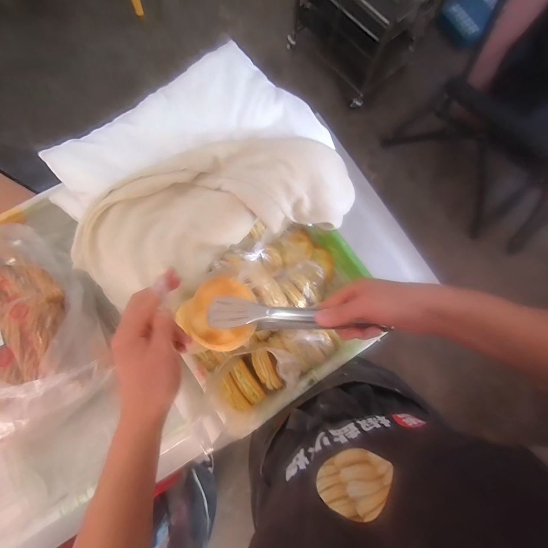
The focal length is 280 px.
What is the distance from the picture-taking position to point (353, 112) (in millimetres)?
1760

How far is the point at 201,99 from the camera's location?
57.7cm

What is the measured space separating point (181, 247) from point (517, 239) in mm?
1811

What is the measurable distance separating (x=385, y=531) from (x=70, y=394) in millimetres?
539

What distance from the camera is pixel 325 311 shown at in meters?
0.35

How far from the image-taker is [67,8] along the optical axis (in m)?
1.71

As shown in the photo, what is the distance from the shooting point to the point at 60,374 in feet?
1.53

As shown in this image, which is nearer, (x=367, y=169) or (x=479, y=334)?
(x=479, y=334)

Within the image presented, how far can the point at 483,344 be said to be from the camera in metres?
0.33

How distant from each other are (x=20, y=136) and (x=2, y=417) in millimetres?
1859

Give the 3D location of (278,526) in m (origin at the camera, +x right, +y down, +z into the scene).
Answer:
(0.004, 0.246, 0.277)

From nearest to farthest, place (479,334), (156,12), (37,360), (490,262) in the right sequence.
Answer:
1. (479,334)
2. (37,360)
3. (490,262)
4. (156,12)

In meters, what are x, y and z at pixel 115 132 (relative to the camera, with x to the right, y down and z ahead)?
(-0.303, -0.269, 0.543)

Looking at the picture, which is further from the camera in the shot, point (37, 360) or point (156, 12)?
point (156, 12)

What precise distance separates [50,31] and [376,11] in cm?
191.6

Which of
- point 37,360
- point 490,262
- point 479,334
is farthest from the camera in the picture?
point 490,262

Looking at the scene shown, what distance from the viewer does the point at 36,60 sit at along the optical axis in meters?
1.75

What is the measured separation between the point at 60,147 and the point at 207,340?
472 mm

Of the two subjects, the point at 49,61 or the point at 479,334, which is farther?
the point at 49,61

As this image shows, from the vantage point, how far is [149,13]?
208.0 centimetres

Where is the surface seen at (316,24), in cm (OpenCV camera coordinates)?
(24.3, -141.8, 162.1)

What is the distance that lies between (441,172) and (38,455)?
1.98 meters

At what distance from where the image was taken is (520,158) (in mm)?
1192
